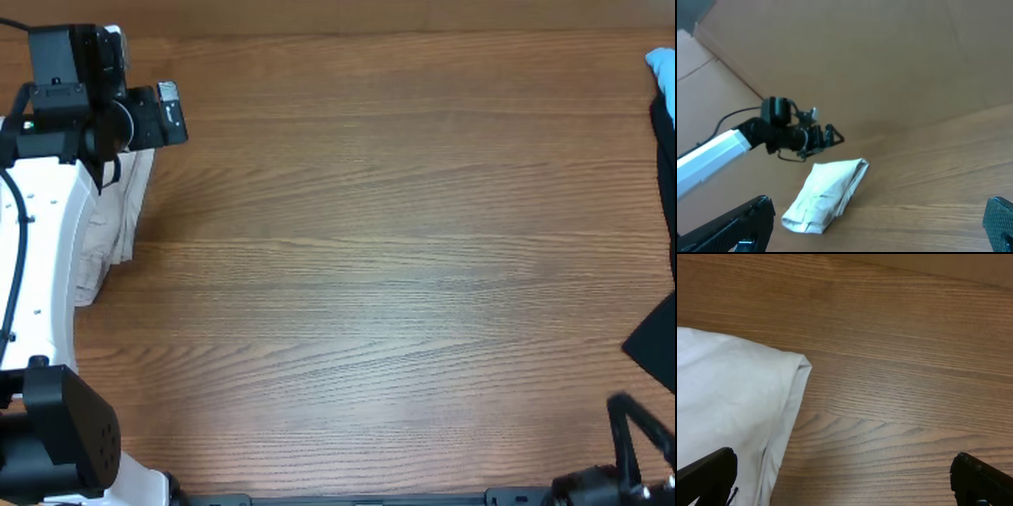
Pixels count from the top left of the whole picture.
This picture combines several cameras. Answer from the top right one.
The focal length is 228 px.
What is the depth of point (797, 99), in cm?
104.4
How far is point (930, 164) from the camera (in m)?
0.734
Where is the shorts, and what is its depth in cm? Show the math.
Position in the image: (828, 192)
Edge pixels: (801, 232), (845, 160)
Size in the image = √((845 - 801)² + (232 - 160)²) = 84 px
Real size ≈ 30.2 cm
Distance = focal length × real size / size in the image = 228 × 30.2 / 84 = 82.0 cm
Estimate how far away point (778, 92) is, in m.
1.057
